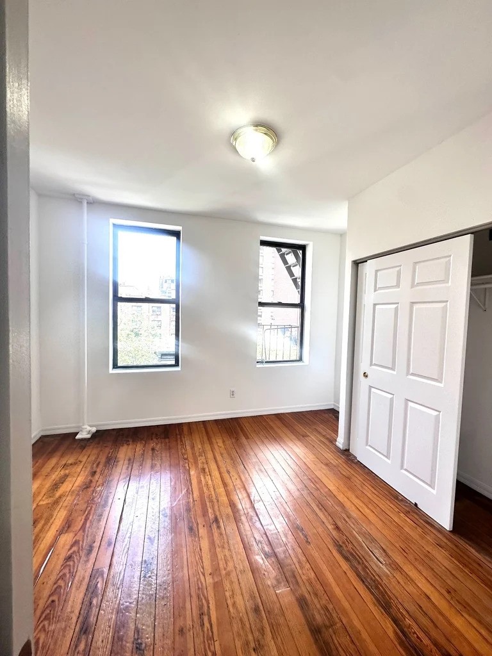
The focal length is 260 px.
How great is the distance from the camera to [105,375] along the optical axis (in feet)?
9.66

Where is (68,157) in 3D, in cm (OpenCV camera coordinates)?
(-138, -133, 201)

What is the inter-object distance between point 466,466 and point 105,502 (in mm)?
2878

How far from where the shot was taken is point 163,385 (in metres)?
3.12

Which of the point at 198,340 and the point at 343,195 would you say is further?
the point at 198,340

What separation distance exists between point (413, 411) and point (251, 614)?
158cm

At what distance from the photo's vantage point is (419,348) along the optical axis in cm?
187

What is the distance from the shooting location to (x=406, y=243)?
1955mm

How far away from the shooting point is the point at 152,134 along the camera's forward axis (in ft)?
5.59

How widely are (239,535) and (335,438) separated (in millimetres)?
1673

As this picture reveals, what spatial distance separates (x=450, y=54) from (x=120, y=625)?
2899 mm

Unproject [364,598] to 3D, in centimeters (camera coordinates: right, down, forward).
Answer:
(58, 132, 126)

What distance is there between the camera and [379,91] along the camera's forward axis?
1.33 m

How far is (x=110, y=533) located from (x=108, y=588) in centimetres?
37

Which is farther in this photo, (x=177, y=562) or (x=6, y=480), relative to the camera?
(x=177, y=562)

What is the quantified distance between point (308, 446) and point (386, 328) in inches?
57.4

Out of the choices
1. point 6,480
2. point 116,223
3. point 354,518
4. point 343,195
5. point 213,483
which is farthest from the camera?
point 116,223

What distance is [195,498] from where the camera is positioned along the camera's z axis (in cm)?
191

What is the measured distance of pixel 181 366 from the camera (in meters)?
3.17

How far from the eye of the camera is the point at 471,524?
173cm

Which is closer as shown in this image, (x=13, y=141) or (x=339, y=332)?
(x=13, y=141)

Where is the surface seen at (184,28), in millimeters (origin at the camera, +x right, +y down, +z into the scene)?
(-256, -1251, 1076)

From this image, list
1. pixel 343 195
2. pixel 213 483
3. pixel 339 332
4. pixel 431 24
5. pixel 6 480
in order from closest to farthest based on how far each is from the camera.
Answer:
1. pixel 6 480
2. pixel 431 24
3. pixel 213 483
4. pixel 343 195
5. pixel 339 332
